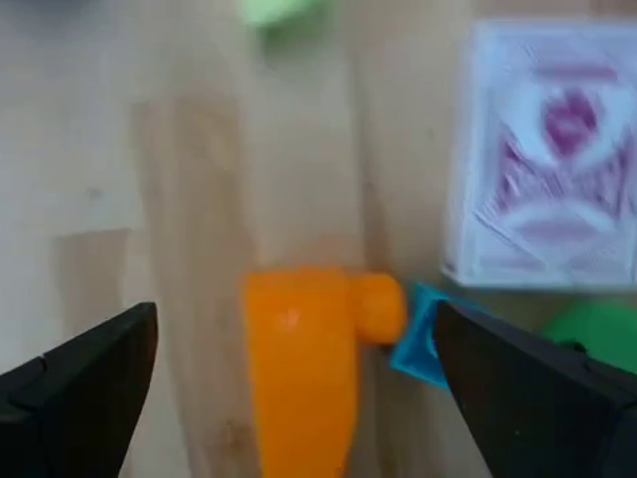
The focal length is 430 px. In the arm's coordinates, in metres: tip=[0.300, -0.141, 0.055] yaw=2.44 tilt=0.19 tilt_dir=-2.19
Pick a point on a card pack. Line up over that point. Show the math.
Card pack: pixel (555, 167)
Going straight down, the gripper lands at: (290, 276)
Error right in the image ~ 0.093 m
Error up in the image ~ 0.038 m
Image right, in the arm's axes = (cos(yaw), sin(yaw)) = (cos(2.44), sin(2.44)) = (-0.764, 0.645)
Image up, in the arm's axes = (-sin(yaw), cos(yaw)) = (-0.645, -0.764)
Move = error right * image right + error up * image up = 0.093 * (-0.764, 0.645) + 0.038 * (-0.645, -0.764) = (-0.096, 0.031) m
New position = tip + move = (0.300, -0.141) + (-0.096, 0.031) = (0.204, -0.110) m
Distance to move = sqrt((-0.096)**2 + 0.031**2) = 0.101 m
Already lined up (within 0.02 m)? 0.101 >= 0.02, so no
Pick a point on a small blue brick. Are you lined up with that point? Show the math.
Small blue brick: pixel (414, 337)
Going straight down, the gripper lands at: (290, 276)
Error right in the image ~ 0.046 m
Error up in the image ~ -0.023 m
Image right, in the arm's axes = (cos(yaw), sin(yaw)) = (cos(2.44), sin(2.44)) = (-0.764, 0.645)
Image up, in the arm's axes = (-sin(yaw), cos(yaw)) = (-0.645, -0.764)
Move = error right * image right + error up * image up = 0.046 * (-0.764, 0.645) + (-0.023) * (-0.645, -0.764) = (-0.020, 0.047) m
New position = tip + move = (0.300, -0.141) + (-0.020, 0.047) = (0.280, -0.094) m
Distance to move = sqrt((-0.020)**2 + 0.047**2) = 0.051 m
Lined up (within 0.02 m)? 0.051 >= 0.02, so no
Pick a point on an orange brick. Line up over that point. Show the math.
Orange brick: pixel (304, 359)
Going straight down, the gripper lands at: (290, 276)
Error right in the image ~ 0.005 m
Error up in the image ~ -0.027 m
Image right, in the arm's axes = (cos(yaw), sin(yaw)) = (cos(2.44), sin(2.44)) = (-0.764, 0.645)
Image up, in the arm's axes = (-sin(yaw), cos(yaw)) = (-0.645, -0.764)
Move = error right * image right + error up * image up = 0.005 * (-0.764, 0.645) + (-0.027) * (-0.645, -0.764) = (0.014, 0.024) m
New position = tip + move = (0.300, -0.141) + (0.014, 0.024) = (0.314, -0.117) m
Distance to move = sqrt(0.014**2 + 0.024**2) = 0.028 m
Already lined up (within 0.02 m)? 0.028 >= 0.02, so no
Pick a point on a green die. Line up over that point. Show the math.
Green die: pixel (615, 337)
Going straight down, the gripper lands at: (290, 276)
Error right in the image ~ 0.108 m
Error up in the image ~ -0.019 m
Image right, in the arm's axes = (cos(yaw), sin(yaw)) = (cos(2.44), sin(2.44)) = (-0.764, 0.645)
Image up, in the arm's axes = (-sin(yaw), cos(yaw)) = (-0.645, -0.764)
Move = error right * image right + error up * image up = 0.108 * (-0.764, 0.645) + (-0.019) * (-0.645, -0.764) = (-0.070, 0.084) m
New position = tip + move = (0.300, -0.141) + (-0.070, 0.084) = (0.230, -0.057) m
Distance to move = sqrt((-0.070)**2 + 0.084**2) = 0.109 m
Already lined up (within 0.02 m)? 0.109 >= 0.02, so no
